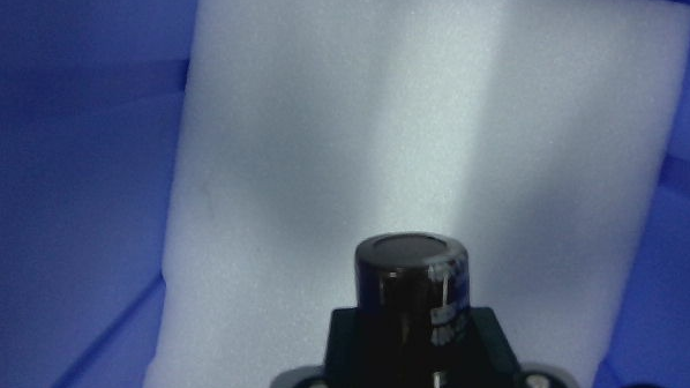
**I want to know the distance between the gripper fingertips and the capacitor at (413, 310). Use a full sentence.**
Distance from the claw tips to the capacitor at (413, 310) is estimated at 3.5 centimetres.

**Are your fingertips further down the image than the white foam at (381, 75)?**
Yes.

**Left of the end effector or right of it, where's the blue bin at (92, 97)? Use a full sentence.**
The lateral correction needed for the blue bin at (92, 97) is to the left.

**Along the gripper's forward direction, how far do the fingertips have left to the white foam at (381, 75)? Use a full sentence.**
Along the tool axis, the white foam at (381, 75) sits beyond the tool tip by 5.9 centimetres.

